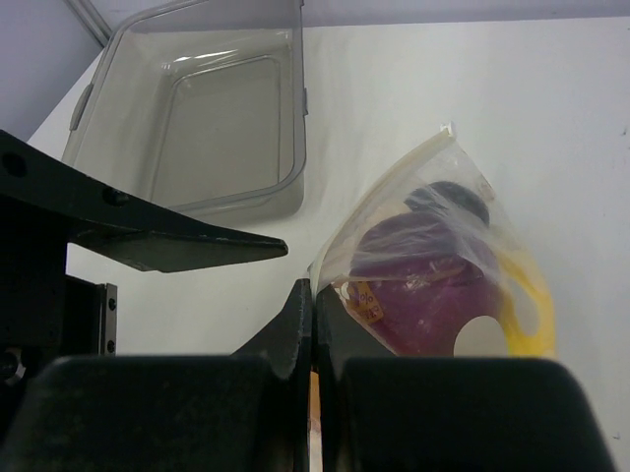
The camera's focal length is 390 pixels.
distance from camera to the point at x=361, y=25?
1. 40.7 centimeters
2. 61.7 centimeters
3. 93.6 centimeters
2
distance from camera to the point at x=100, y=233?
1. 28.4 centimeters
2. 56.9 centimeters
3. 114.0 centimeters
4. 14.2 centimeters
4
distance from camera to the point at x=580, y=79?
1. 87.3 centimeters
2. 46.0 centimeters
2
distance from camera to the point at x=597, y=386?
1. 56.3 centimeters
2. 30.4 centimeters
2
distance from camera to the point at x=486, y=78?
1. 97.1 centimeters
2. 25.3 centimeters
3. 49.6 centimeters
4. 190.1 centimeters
3
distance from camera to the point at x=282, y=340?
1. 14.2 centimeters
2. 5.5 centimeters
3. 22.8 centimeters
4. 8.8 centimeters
4
